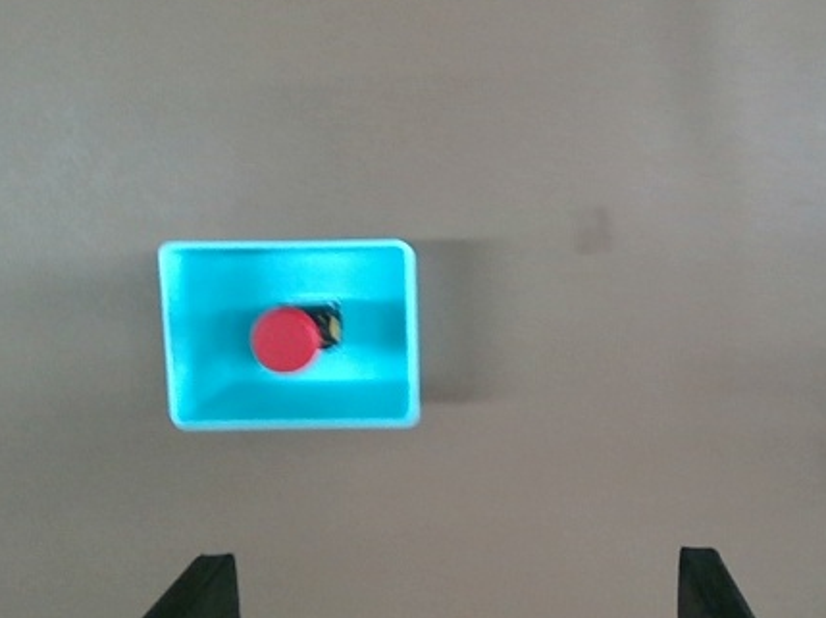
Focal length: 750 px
The gap between the jaw tips and the red button is about 11.3 inches.
